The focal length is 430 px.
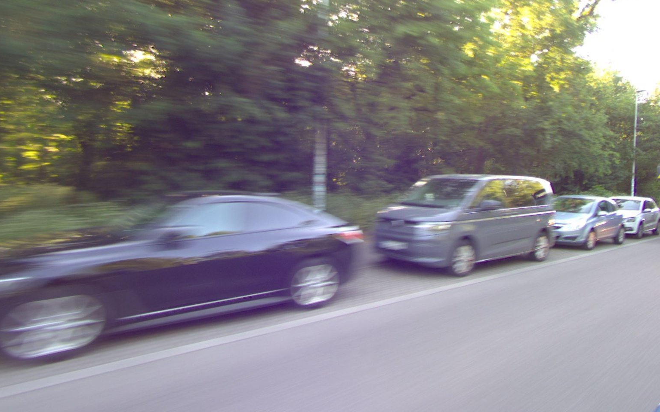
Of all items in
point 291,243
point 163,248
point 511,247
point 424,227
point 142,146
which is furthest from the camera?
point 142,146

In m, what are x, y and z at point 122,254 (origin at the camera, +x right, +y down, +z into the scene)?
(-2.01, 0.46, 4.16)

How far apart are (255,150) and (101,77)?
3.58 m

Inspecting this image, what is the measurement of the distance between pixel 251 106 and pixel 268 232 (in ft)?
14.8

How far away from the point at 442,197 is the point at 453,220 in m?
1.15

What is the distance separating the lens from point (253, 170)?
10.7 metres

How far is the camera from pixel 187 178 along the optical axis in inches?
381

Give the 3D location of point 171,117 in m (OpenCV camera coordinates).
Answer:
(-3.38, -1.82, 9.04)

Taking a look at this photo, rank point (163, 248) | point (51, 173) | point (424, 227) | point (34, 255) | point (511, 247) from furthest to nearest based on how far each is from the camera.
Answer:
1. point (51, 173)
2. point (511, 247)
3. point (424, 227)
4. point (163, 248)
5. point (34, 255)

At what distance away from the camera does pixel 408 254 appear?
7.99 meters

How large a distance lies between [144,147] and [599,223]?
12.1 m

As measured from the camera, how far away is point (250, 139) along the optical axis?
387 inches

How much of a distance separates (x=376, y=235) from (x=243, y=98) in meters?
3.70

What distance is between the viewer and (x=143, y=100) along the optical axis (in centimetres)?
866

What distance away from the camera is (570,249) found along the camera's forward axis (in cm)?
1160

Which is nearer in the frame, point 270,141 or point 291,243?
point 291,243

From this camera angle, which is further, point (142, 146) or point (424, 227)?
point (142, 146)

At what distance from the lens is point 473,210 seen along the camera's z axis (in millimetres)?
7969

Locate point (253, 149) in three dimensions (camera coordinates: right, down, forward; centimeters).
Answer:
(-186, -133, 1031)

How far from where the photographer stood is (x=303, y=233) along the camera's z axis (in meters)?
5.33

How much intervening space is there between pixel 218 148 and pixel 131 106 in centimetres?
240

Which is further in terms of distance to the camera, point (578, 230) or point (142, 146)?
point (578, 230)

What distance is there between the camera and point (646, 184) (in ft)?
117
